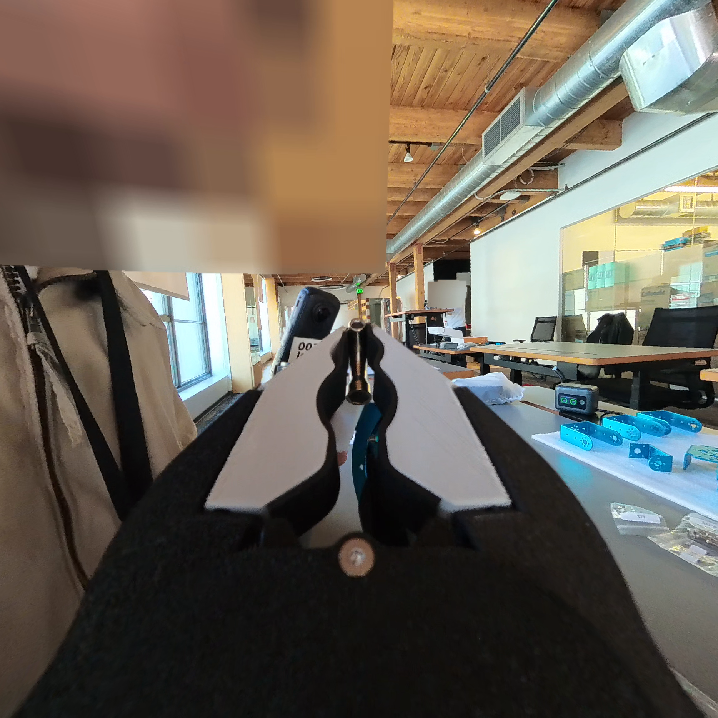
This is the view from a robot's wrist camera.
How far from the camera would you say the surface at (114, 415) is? 0.22 m
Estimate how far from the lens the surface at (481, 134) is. 3.71 m
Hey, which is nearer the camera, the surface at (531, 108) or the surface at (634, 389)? the surface at (634, 389)
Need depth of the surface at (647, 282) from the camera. 3.93 m
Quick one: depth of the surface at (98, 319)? 0.23 m
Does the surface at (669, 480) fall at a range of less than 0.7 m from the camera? yes
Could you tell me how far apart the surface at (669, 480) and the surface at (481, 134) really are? 4.49 m
